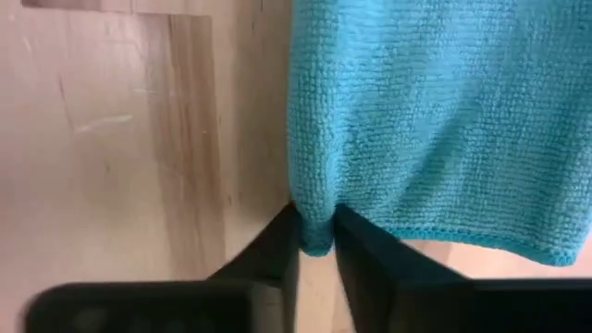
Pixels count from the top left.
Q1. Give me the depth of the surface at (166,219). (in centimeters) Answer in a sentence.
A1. Relative to the camera, the surface at (166,219) sits at a depth of 8.9 centimeters.

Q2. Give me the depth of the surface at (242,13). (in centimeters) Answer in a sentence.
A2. Relative to the camera, the surface at (242,13) sits at a depth of 7.6 centimeters.

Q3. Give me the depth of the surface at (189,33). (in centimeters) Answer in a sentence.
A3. Relative to the camera, the surface at (189,33) sits at a depth of 7.4 centimeters.

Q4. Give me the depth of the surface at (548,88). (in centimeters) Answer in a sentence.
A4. Relative to the camera, the surface at (548,88) sits at a depth of 10.0 centimeters.

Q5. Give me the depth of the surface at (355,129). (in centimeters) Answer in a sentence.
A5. Relative to the camera, the surface at (355,129) sits at a depth of 9.6 centimeters.

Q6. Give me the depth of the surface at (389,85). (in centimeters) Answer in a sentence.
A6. Relative to the camera, the surface at (389,85) sits at a depth of 9.4 centimeters.

